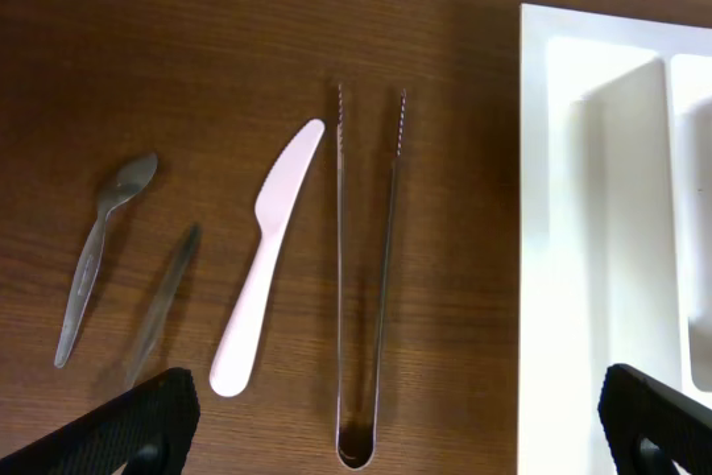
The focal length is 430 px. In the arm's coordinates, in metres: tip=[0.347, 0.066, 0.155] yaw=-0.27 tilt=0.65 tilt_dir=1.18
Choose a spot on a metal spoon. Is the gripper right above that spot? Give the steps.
Metal spoon: pixel (129, 182)
Going straight down, the gripper lands at: (373, 346)
Gap right in the picture ≈ -0.148 m
Gap up in the picture ≈ 0.094 m
Picture right, in the arm's axes = (cos(yaw), sin(yaw)) = (cos(-0.27), sin(-0.27)) = (0.964, -0.267)
Picture up, in the arm's axes = (-sin(yaw), cos(yaw)) = (0.267, 0.964)
Move = gap right * picture right + gap up * picture up = -0.148 * (0.964, -0.267) + 0.094 * (0.267, 0.964) = (-0.118, 0.130) m
New position = tip + move = (0.347, 0.066) + (-0.118, 0.130) = (0.229, 0.196) m
Distance to move = sqrt((-0.118)^2 + 0.130^2) = 0.176 m
Lined up (within 0.02 m)? 0.176 >= 0.02, so no
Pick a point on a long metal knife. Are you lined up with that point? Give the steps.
Long metal knife: pixel (161, 302)
Going straight down, the gripper lands at: (373, 346)
Gap right in the picture ≈ -0.123 m
Gap up in the picture ≈ 0.023 m
Picture right, in the arm's axes = (cos(yaw), sin(yaw)) = (cos(-0.27), sin(-0.27)) = (0.964, -0.267)
Picture up, in the arm's axes = (-sin(yaw), cos(yaw)) = (0.267, 0.964)
Move = gap right * picture right + gap up * picture up = -0.123 * (0.964, -0.267) + 0.023 * (0.267, 0.964) = (-0.112, 0.055) m
New position = tip + move = (0.347, 0.066) + (-0.112, 0.055) = (0.235, 0.121) m
Distance to move = sqrt((-0.112)^2 + 0.055^2) = 0.125 m
Lined up (within 0.02 m)? 0.125 >= 0.02, so no
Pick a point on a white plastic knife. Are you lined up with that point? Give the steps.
White plastic knife: pixel (278, 191)
Going straight down, the gripper lands at: (373, 346)
Gap right in the picture ≈ -0.061 m
Gap up in the picture ≈ 0.092 m
Picture right, in the arm's axes = (cos(yaw), sin(yaw)) = (cos(-0.27), sin(-0.27)) = (0.964, -0.267)
Picture up, in the arm's axes = (-sin(yaw), cos(yaw)) = (0.267, 0.964)
Move = gap right * picture right + gap up * picture up = -0.061 * (0.964, -0.267) + 0.092 * (0.267, 0.964) = (-0.034, 0.105) m
New position = tip + move = (0.347, 0.066) + (-0.034, 0.105) = (0.313, 0.171) m
Distance to move = sqrt((-0.034)^2 + 0.105^2) = 0.110 m
Lined up (within 0.02 m)? 0.110 >= 0.02, so no
